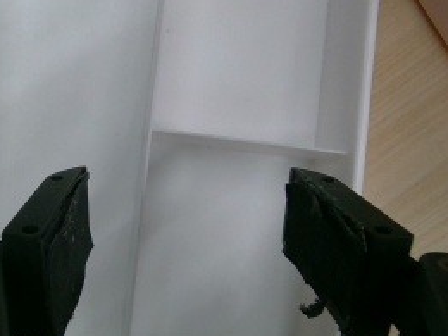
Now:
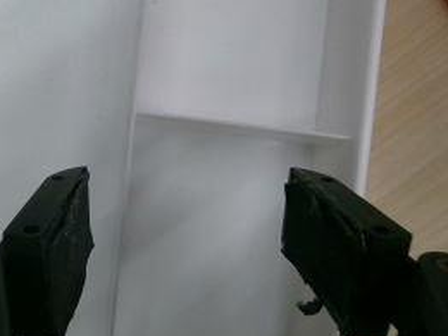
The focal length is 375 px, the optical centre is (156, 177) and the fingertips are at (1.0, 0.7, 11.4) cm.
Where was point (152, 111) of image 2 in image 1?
[167, 128]
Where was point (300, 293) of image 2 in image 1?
[304, 298]
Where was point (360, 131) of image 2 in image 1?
[356, 147]
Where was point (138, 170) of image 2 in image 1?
[153, 184]
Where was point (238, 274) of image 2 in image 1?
[245, 280]
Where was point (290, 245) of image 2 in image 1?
[291, 245]
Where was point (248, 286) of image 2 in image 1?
[255, 292]
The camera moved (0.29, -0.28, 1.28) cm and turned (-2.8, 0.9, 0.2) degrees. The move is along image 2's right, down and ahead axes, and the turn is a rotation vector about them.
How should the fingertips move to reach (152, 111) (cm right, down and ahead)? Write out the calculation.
In image 1: (167, 128)
Lens distortion: small
Without the rotation = (167, 128) rotated by (2.8, -0.9, -0.2) degrees = (161, 109)
Shift in x = 161 − 152 = 9 px, too small to triangulate
Depth by eye ≈ 14.6 cm
Right of the camera = (x − centre x) × depth ÷ focal length = (152 − 156) × 14.6 ÷ 375 = -0.2 cm
Down from the camera = (y − centre y) × depth ÷ focal length = (111 − 177) × 14.6 ÷ 375 = -2.6 cm
From the fingertips = (right, down, depth) − fingertips = (-0.2, -2.6, 14.6) − (1.0, 0.7, 11.4) = (-1.2, -3.3, 3.2) cm
Between the fingers? no
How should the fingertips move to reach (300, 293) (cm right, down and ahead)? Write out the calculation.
In image 1: (304, 298)
Lens distortion: small
Without the rotation = (304, 298) rotated by (2.8, -0.9, -0.2) degrees = (296, 277)
Shift in y = 277 − 293 = -16 px
Pixels from centre = 277 − 177 = 100 px
Depth = (focal length × move down − pixels from centre × move ahead) ÷ shift = (375 × (-0.28) − 100 × 1.28) ÷ (-16) = (-105 − 128) ÷ (-16) = -233 ÷ (-16) = 14.6 cm
Right of the camera = (x − centre x) × depth ÷ focal length = (300 − 156) × 14.6 ÷ 375 = 5.6 cm
Down from the camera = (y − centre y) × depth ÷ focal length = (293 − 177) × 14.6 ÷ 375 = 4.5 cm
From the fingertips = (right, down, depth) − fingertips = (5.6, 4.5, 14.6) − (1.0, 0.7, 11.4) = (4.6, 3.8, 3.2) cm
Between the fingers? no
